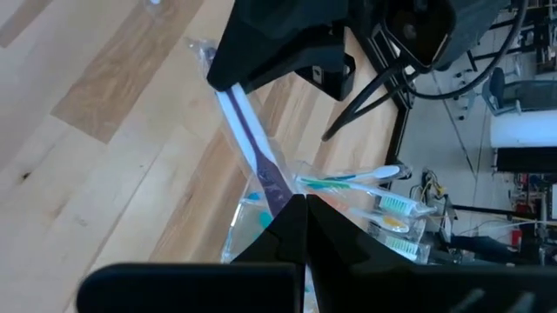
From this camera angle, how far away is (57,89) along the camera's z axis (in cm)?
22.4

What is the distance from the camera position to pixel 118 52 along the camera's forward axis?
0.840 feet

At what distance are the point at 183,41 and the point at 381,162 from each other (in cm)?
48.5

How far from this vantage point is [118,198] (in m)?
0.26

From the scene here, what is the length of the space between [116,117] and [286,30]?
19.3 centimetres

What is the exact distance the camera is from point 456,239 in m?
3.40

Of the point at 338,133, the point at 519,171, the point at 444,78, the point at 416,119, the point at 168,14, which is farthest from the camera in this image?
the point at 519,171

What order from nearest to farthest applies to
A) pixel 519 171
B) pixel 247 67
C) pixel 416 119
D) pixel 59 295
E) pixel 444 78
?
pixel 247 67 → pixel 59 295 → pixel 416 119 → pixel 444 78 → pixel 519 171

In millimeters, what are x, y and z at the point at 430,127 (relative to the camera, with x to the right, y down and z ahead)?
(1882, -372, 3479)

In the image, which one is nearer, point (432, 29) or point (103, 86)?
point (432, 29)

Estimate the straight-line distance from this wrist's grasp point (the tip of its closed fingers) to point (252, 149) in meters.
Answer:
0.04

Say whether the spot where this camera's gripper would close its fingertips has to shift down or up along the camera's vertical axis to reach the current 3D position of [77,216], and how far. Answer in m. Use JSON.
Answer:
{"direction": "down", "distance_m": 0.031}

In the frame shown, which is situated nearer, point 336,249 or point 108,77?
point 336,249

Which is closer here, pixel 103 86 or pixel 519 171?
pixel 103 86

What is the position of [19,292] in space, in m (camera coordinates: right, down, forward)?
(-0.194, 0.101, 0.211)

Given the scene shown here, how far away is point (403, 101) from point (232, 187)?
50.7cm

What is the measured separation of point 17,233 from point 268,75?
0.22 metres

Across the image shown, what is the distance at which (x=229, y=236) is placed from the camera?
34.2 cm

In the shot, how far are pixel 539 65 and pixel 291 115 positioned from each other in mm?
5597

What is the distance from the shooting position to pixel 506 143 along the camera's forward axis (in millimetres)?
4734

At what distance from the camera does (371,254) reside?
0.06 m

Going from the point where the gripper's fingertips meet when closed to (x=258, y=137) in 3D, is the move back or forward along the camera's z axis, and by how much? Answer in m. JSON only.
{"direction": "forward", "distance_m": 0.022}

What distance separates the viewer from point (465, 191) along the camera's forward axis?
14.934 ft

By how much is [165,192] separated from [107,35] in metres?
0.15

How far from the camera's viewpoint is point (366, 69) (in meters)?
0.58

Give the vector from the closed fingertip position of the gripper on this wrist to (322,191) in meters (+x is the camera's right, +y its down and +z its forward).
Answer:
(0.041, 0.022, 0.222)

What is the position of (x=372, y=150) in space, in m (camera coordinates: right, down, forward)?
(0.199, -0.014, 0.598)
